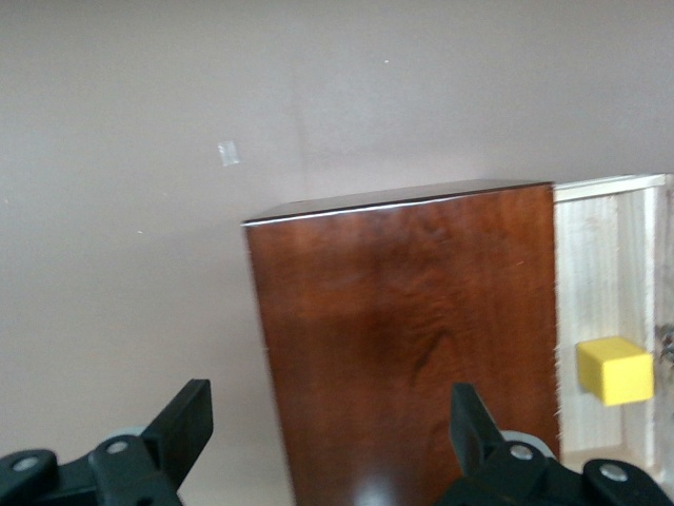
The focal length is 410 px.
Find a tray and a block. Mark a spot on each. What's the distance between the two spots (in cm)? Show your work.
Tray: at (605, 264), depth ≈ 42.8 cm
Block: at (613, 371), depth ≈ 40.4 cm
Gap in the image plane ≈ 10.7 cm
Depth gap = 42.8 − 40.4 = 2.4 cm
Total distance = √(gap in the image plane² + depth gap²) = √(10.7² + 2.4²) = 11.0 cm
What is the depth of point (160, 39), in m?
0.506
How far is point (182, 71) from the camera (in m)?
0.513
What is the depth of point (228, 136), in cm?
52.7
